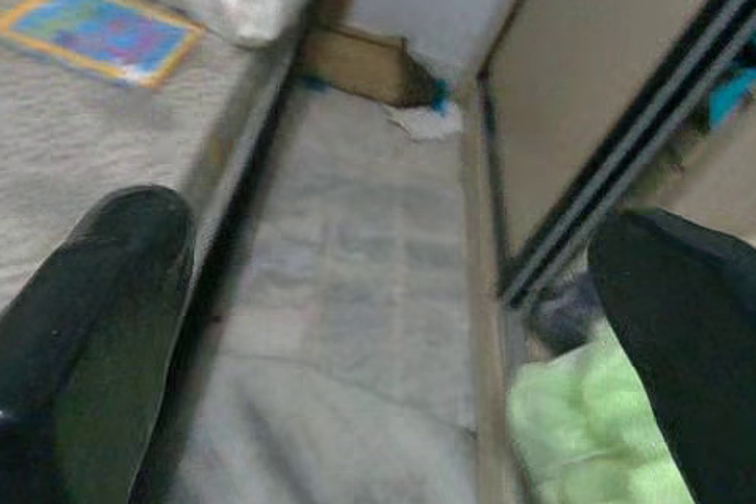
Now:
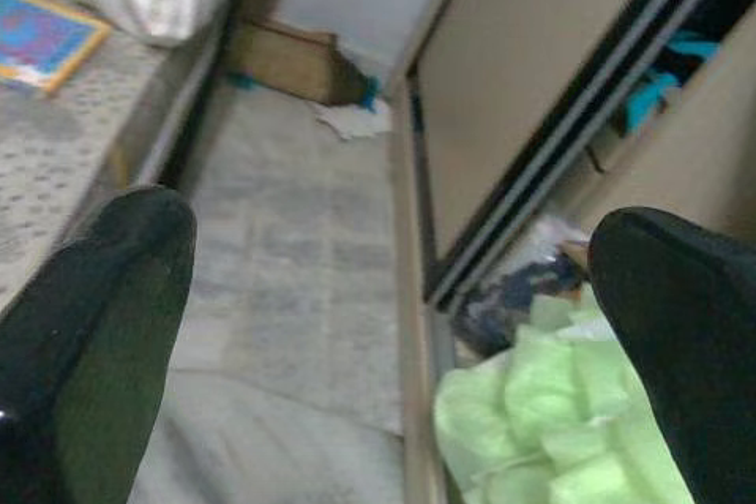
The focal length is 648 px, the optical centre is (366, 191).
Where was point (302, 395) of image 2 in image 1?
[376, 387]
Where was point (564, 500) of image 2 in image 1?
[644, 490]
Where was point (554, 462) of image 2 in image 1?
[633, 454]
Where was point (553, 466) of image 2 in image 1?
[631, 459]
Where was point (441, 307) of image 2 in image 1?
[514, 304]
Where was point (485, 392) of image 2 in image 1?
[561, 386]
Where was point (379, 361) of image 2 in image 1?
[451, 356]
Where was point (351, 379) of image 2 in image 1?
[423, 373]
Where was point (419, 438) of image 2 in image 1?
[491, 433]
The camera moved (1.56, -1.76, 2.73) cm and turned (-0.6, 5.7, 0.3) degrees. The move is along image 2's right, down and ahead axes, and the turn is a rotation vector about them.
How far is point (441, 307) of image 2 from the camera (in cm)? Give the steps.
Match in image 1: (514, 304)
Lens distortion: small
With the camera's turn undone = (514, 304) rotated by (0.6, -5.7, -0.3) degrees = (448, 295)
Parallax in y = 295 − 307 = -12 px
Pixels from centre = 295 − 191 = 104 px
Depth = (focal length × move down − pixels from centre × move ahead) / parallax = (648 × (-1.76) − 104 × 2.73) / (-12) = (-1140.48 − 283.92) / (-12) = -1424.4 / (-12) = 118.7 cm
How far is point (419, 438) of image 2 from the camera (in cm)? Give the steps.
Match in image 1: (491, 433)
Lens distortion: small
With the camera's turn undone = (491, 433) rotated by (0.6, -5.7, -0.3) degrees = (426, 421)
Parallax in y = 421 − 438 = -17 px
Pixels from centre = 421 − 191 = 230 px
Depth = (focal length × move down − pixels from centre × move ahead) / parallax = (648 × (-1.76) − 230 × 2.73) / (-17) = (-1140.48 − 627.9) / (-17) = -1768.38 / (-17) = 104.0 cm
